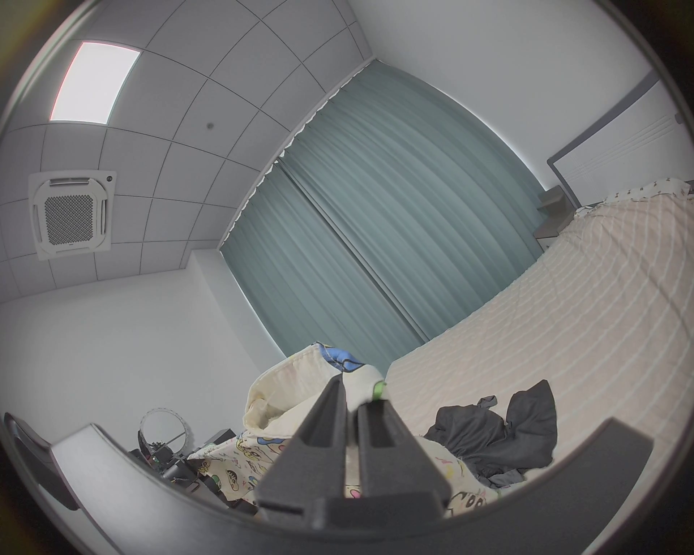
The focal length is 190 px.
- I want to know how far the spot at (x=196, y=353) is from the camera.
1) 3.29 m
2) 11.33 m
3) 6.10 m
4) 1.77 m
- 4
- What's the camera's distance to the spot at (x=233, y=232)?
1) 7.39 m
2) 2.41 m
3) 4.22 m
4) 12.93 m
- 2
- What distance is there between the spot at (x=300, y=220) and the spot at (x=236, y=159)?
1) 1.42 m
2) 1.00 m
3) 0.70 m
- 2
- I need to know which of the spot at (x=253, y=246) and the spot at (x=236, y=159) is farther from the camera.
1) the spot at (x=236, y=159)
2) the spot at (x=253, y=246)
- 2
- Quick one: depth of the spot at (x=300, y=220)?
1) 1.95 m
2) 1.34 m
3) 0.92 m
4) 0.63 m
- 1
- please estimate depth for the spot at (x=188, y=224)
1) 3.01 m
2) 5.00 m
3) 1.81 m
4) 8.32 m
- 3
